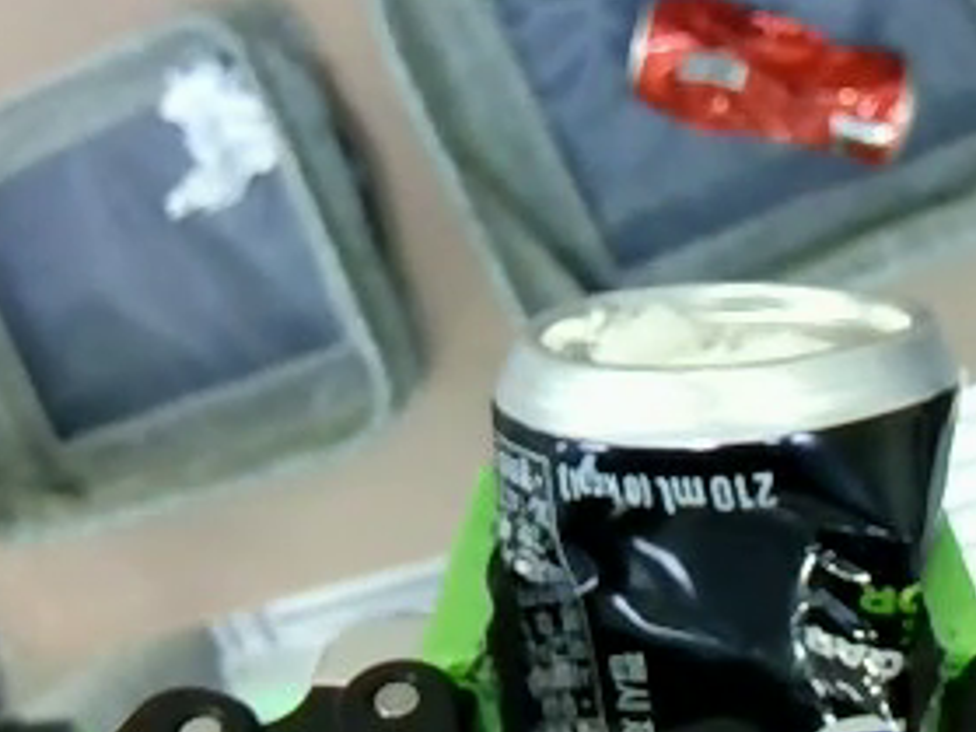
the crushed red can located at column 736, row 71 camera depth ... 57 centimeters
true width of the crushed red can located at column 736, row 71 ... 6 centimeters
